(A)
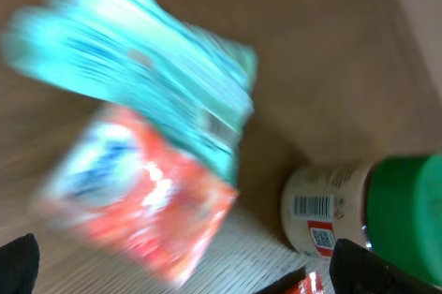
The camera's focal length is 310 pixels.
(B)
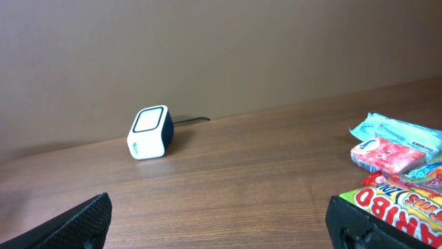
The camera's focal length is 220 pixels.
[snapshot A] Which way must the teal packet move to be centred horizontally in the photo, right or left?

right

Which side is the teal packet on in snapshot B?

right

